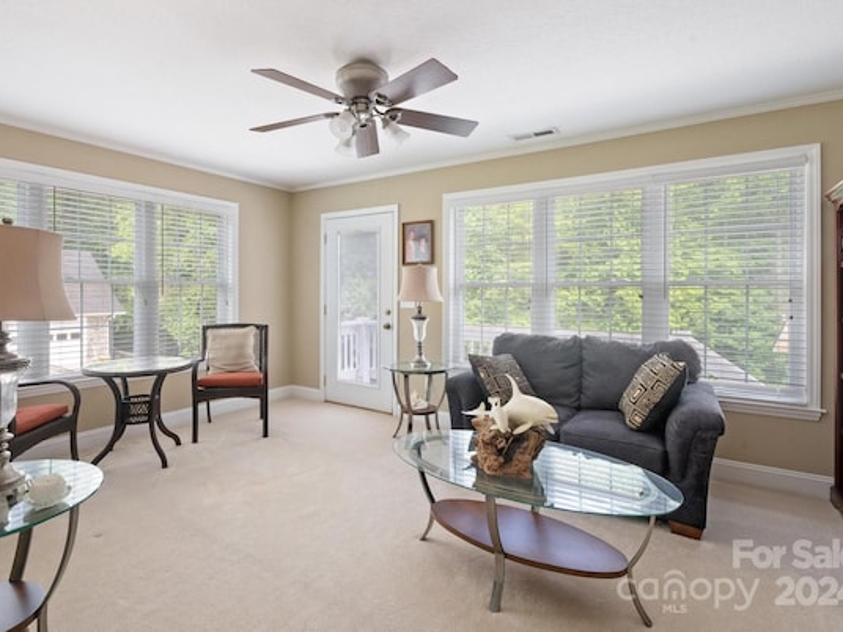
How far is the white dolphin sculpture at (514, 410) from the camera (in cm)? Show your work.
Opposite edges: (463, 412), (558, 422)
Physical size ≈ 39.9 cm
Size in pixels = √((558 − 463)² + (422 − 412)²) = 96 px
Focal length ≈ 480 px
Depth = focal length × physical size / size in pixels = 480 × 39.9 / 96 = 199.5 cm
